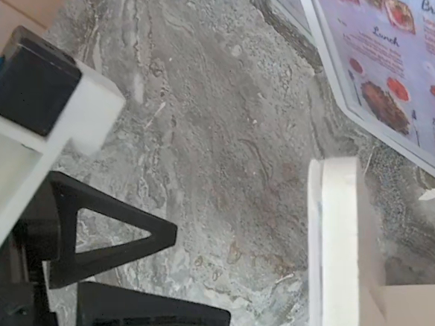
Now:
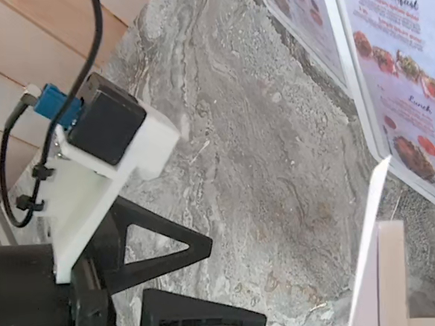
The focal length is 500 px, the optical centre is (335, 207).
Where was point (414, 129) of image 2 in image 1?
[382, 69]
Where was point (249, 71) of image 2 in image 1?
[207, 23]
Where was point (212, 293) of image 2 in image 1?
[170, 269]
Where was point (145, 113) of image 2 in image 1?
moved
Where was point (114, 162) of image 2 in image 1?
moved
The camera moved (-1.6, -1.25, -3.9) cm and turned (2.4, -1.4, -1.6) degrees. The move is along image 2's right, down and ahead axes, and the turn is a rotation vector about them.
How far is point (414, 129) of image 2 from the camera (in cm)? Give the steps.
Match in image 1: (382, 69)
Lens distortion: small, but non-square pixels can throw off triangulation
Depth by eye ≈ 32.1 cm
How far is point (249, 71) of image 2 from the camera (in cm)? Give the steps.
Match in image 1: (207, 23)
Lens distortion: small, but non-square pixels can throw off triangulation
Depth by eye ≈ 51.6 cm
